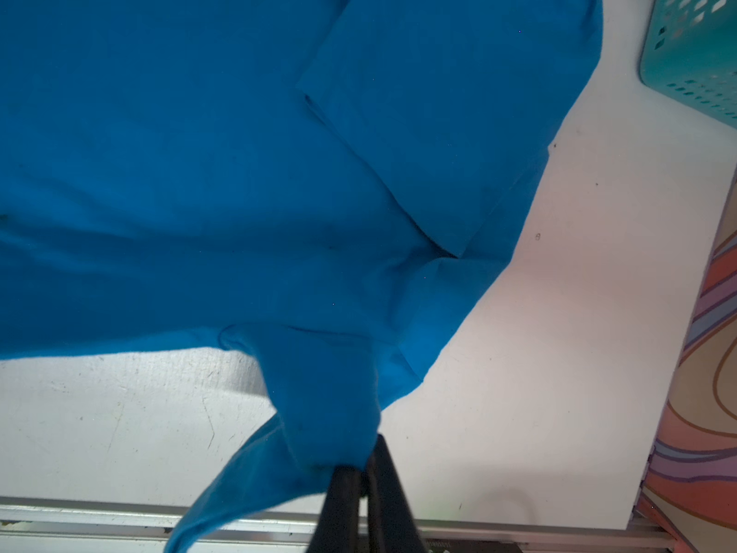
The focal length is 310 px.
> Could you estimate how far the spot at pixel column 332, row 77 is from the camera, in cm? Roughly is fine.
20cm.
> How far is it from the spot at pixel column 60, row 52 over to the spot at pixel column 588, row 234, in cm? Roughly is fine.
It's about 40cm.
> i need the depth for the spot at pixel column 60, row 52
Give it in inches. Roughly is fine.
Around 7in.
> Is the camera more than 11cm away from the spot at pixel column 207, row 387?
Yes.
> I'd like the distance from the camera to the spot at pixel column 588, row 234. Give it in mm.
It's 284mm away.
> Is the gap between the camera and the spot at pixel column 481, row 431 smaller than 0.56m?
Yes.
